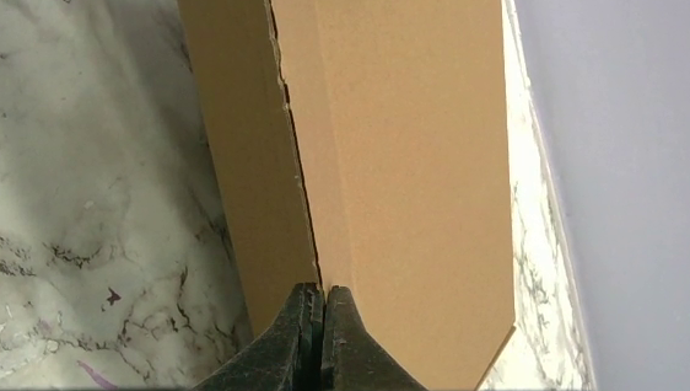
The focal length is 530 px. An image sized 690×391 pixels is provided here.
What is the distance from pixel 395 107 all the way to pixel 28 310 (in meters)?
0.16

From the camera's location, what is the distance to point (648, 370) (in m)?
0.68

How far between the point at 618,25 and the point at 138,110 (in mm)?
499

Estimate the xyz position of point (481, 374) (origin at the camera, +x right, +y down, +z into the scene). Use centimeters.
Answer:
(8.0, 10.5, 30.7)

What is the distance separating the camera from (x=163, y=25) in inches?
9.61

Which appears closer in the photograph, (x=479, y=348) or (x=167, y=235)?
(x=167, y=235)

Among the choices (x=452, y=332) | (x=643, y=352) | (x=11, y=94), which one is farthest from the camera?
(x=643, y=352)

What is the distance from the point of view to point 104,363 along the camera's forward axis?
8.16 inches

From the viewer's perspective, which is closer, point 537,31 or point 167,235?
point 167,235

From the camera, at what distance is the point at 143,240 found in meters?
0.23

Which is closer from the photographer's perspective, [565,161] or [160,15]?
[160,15]

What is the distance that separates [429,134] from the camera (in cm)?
23.9

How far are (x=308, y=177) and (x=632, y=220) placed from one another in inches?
22.69

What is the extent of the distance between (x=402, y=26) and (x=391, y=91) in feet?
0.09

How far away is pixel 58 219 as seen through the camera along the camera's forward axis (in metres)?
0.20

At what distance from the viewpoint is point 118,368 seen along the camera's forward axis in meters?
0.21

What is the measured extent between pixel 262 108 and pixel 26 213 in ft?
0.35

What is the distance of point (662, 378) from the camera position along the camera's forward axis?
2.217 ft

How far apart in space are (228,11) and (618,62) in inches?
20.75

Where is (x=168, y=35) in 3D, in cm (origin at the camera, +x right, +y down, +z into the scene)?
(-8.0, -7.2, 24.6)

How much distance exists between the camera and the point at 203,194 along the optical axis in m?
0.25

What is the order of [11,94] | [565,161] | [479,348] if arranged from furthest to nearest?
[565,161], [479,348], [11,94]

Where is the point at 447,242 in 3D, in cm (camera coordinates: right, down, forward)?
(5.0, 2.3, 26.0)
